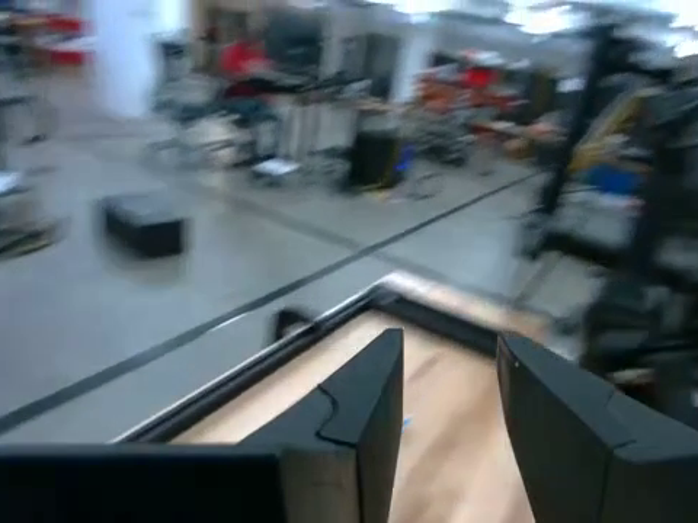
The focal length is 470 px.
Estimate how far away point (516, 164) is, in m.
5.68
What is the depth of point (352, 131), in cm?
435.4
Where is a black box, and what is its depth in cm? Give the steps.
Location: (144, 220)
Opposite edges: (105, 226), (183, 226)
Span in pixels = 183 - 105 = 78 px
Real span: about 46.1 cm
Distance = focal length * real span / span in pixels = 470 * 46.1 / 78 = 277.8 cm
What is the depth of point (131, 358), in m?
1.80
